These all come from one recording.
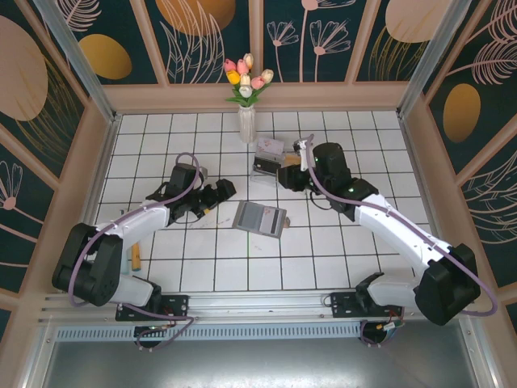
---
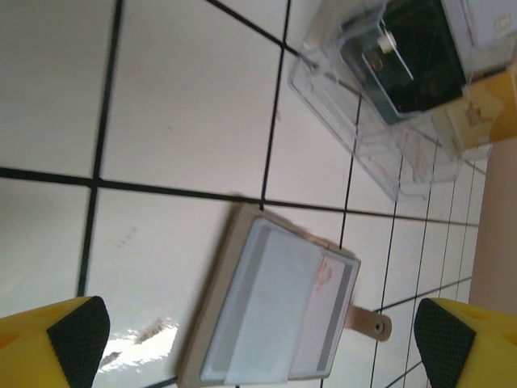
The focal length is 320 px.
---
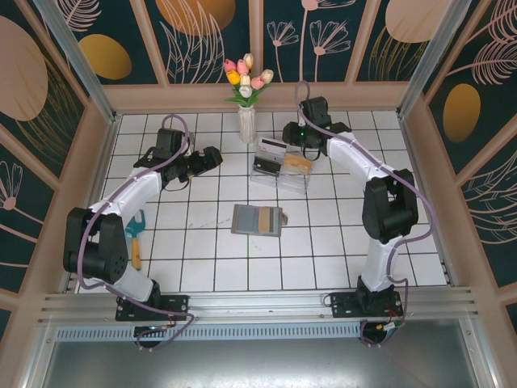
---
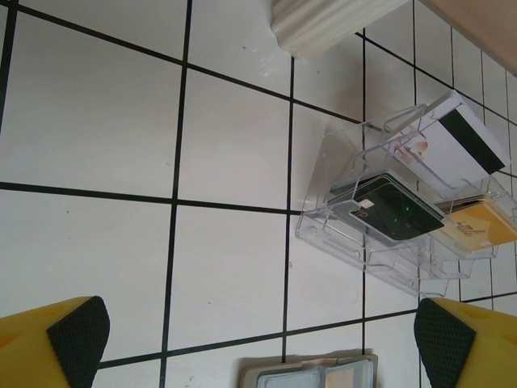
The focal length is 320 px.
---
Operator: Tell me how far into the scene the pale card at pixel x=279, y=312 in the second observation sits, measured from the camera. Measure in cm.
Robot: 20.6 cm
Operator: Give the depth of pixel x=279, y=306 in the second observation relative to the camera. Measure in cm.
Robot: 20.5 cm
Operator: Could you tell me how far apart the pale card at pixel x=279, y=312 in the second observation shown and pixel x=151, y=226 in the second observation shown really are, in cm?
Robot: 10.4 cm
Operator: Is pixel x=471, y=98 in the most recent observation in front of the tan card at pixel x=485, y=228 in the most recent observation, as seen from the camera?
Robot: no
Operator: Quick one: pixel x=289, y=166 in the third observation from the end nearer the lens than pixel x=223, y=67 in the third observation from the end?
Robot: no
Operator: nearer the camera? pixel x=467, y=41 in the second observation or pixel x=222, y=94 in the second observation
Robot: pixel x=222, y=94 in the second observation
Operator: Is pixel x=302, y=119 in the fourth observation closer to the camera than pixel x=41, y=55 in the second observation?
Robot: no
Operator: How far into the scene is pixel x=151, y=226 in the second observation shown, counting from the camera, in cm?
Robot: 15.3 cm
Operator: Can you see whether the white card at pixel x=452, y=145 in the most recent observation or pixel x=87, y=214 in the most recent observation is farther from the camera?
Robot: the white card at pixel x=452, y=145 in the most recent observation
